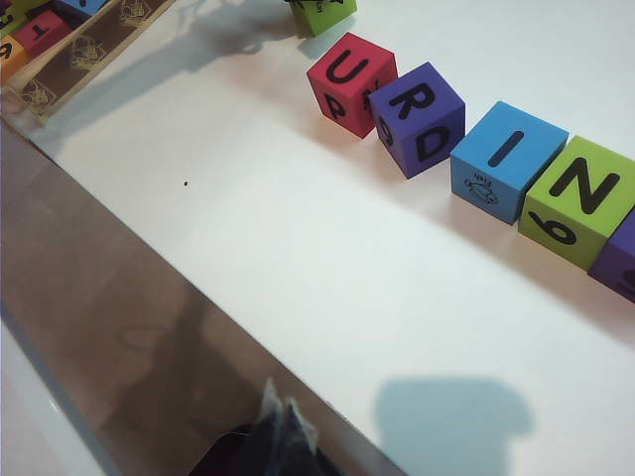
Forward gap along the gripper's axis between gripper tips and the lime green block at column 578, row 202 (cm)?
The along-axis distance from the fingertips to the lime green block at column 578, row 202 works out to 17.0 centimeters.
Need to align with the red block at column 355, row 66: what's my horizontal and vertical correction (cm)?
Aiming the tool tip at the red block at column 355, row 66 without moving forward requires 2.8 centimeters right and 1.1 centimeters up.
If we only count the gripper's forward direction, how far is the red block at column 355, row 66 from the fingertips (cm)?
Looking down the gripper's axis, the fingertips are behind the red block at column 355, row 66 by 30.5 centimeters.
For the next grasp on the lime green block at column 578, row 202, shift left or shift right?
The lime green block at column 578, row 202 lies to the gripper's right.
